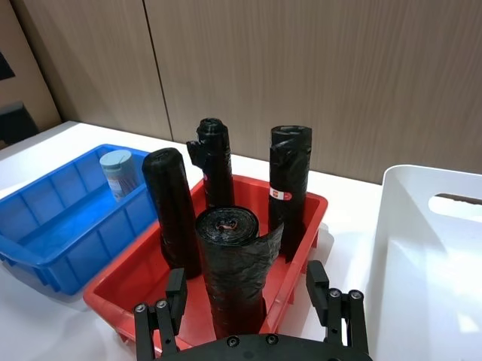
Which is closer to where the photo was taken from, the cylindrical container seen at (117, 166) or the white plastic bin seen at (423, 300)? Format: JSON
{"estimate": "white plastic bin"}
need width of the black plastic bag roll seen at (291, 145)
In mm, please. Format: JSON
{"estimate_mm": 42}
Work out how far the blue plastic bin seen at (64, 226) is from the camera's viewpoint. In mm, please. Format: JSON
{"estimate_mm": 466}
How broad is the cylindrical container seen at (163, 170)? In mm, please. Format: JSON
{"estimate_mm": 37}
